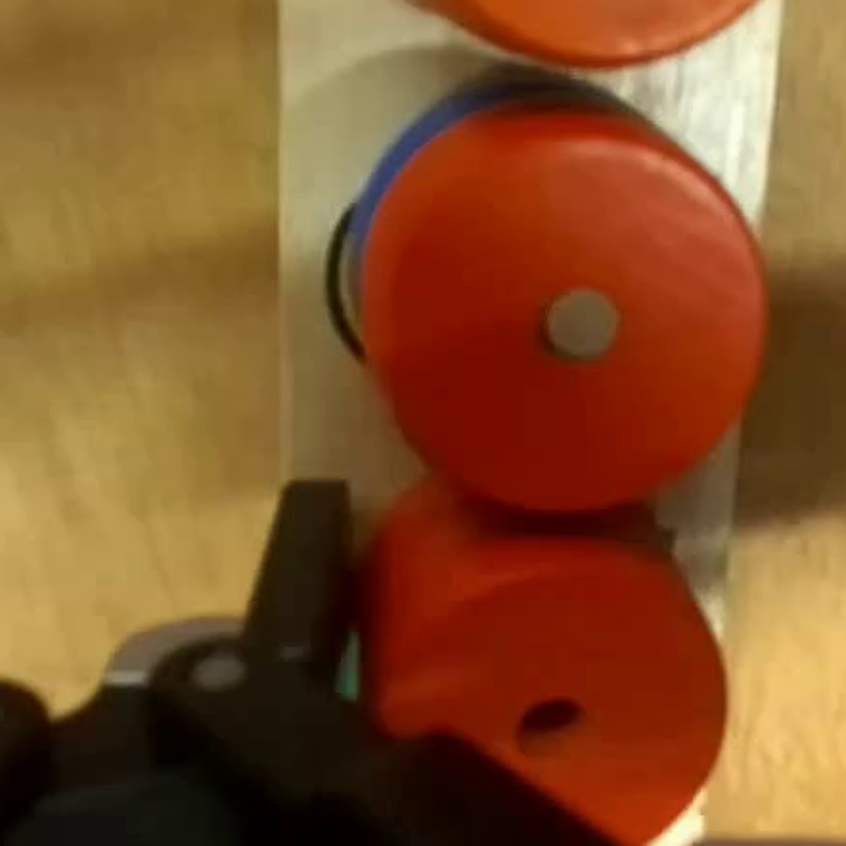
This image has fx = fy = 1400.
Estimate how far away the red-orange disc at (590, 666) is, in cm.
14.7
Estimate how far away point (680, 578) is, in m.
0.142
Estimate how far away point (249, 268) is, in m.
0.161
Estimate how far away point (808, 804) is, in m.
0.197
